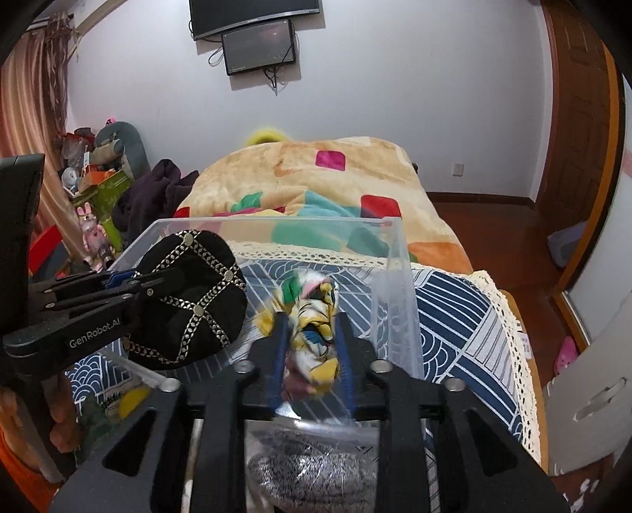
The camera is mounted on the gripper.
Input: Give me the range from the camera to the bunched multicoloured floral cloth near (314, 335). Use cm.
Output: 11.1
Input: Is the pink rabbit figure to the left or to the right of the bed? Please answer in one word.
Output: Left
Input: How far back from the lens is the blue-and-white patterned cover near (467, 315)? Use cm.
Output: 17.5
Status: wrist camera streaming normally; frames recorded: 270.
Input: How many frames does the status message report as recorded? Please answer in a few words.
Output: 270 frames
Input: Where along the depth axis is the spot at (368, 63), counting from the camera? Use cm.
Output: 100.4
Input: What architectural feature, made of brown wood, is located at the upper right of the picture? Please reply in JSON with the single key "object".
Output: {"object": "door"}
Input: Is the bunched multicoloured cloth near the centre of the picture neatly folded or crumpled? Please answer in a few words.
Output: It is crumpled.
